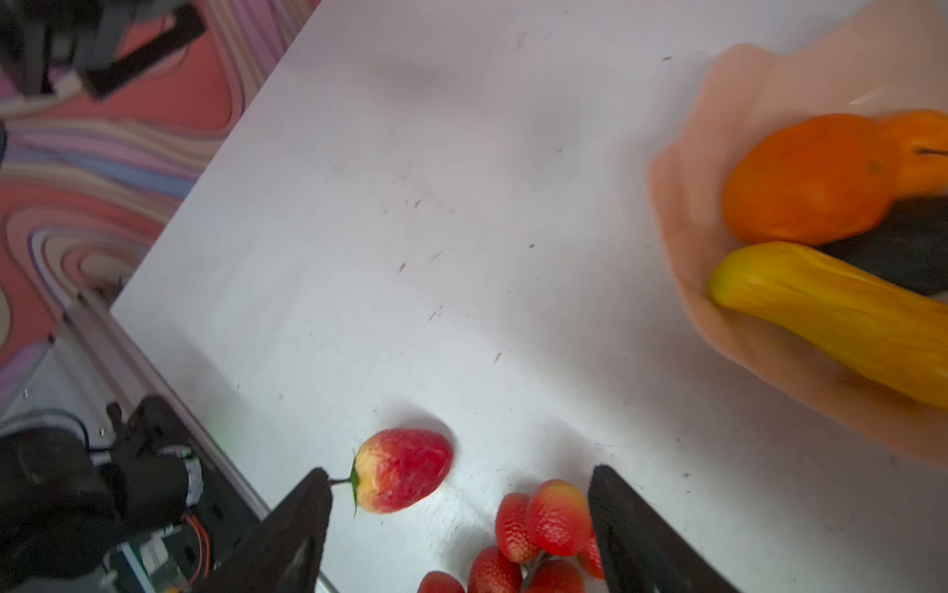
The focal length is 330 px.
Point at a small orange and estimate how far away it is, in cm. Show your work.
Location: (811, 188)
Edges: (794, 125), (827, 242)
Size in the image = √((827 − 794)² + (242 − 125)²) = 122 px
Actual size ≈ 6.8 cm
Distance = focal length × actual size ÷ size in the image = 330 × 6.8 ÷ 122 = 18.4 cm
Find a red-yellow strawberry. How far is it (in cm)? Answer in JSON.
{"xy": [558, 511], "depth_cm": 19.5}
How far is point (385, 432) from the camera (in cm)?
25.1
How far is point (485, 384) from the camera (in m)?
0.276
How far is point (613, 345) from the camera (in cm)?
25.8
